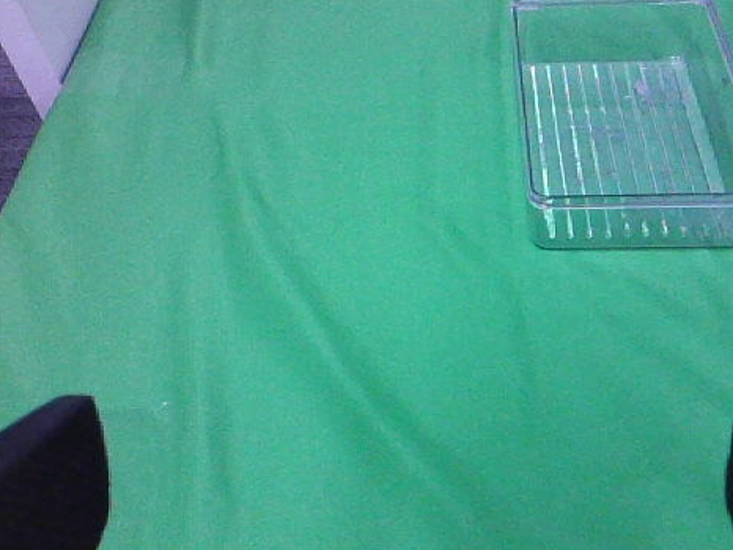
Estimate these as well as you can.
Which is nearest the camera out of point (x=321, y=297) and point (x=136, y=95)? -> point (x=321, y=297)
Which is nearest the camera out of point (x=353, y=113) and point (x=29, y=527)? -> point (x=29, y=527)
Which is nearest the camera out of point (x=724, y=426) and point (x=398, y=286)? -> point (x=724, y=426)
Along the viewing direction, how far away is point (x=373, y=520)? -> 0.361 meters
Length of the straight line joining point (x=724, y=426) and point (x=321, y=297)? -> 0.218 meters
Could you work out the distance between point (x=353, y=113) and point (x=373, y=520)? -> 0.282 meters
How far off is point (x=29, y=527) from point (x=398, y=286)? -> 0.343 meters
